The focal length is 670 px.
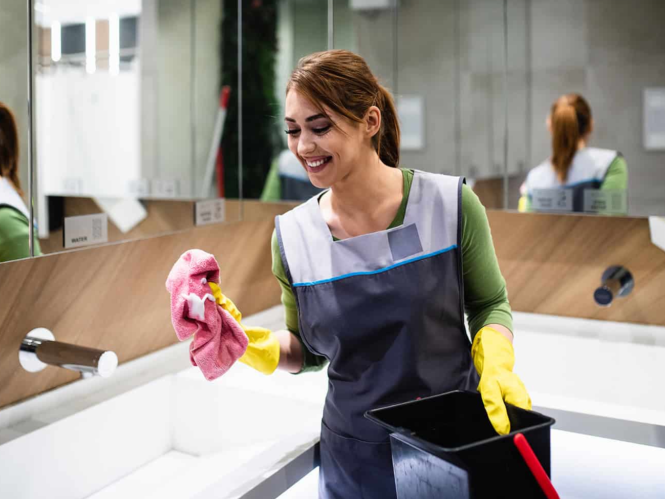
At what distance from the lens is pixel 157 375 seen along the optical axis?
1440 millimetres

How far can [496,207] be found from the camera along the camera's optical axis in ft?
5.68

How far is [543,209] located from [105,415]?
110cm

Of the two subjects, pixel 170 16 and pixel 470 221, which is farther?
pixel 170 16

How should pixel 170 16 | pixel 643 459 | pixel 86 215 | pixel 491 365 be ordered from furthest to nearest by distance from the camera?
pixel 170 16, pixel 86 215, pixel 643 459, pixel 491 365

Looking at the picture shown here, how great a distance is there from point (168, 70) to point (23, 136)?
1.90ft

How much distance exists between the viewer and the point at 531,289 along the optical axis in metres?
1.70

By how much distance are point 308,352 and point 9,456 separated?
0.51 metres

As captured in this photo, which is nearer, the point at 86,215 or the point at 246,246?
the point at 86,215

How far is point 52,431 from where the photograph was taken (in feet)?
3.87

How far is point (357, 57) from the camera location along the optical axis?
103 centimetres

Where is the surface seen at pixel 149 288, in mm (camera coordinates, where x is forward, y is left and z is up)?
(1479, 399, -84)

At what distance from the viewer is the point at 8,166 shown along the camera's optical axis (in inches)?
45.8

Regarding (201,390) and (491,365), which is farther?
(201,390)

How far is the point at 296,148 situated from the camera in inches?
39.6

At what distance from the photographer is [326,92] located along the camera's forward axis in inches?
38.2

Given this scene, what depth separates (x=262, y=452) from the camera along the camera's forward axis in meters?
1.10

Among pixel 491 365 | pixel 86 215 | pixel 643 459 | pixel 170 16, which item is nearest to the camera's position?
pixel 491 365

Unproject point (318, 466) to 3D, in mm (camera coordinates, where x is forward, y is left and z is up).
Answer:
(1153, 24, -371)

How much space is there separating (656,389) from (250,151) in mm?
1235

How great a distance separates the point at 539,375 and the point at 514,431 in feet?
3.03

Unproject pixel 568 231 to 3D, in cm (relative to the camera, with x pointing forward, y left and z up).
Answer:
(162, -57, 4)

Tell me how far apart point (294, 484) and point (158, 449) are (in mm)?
446
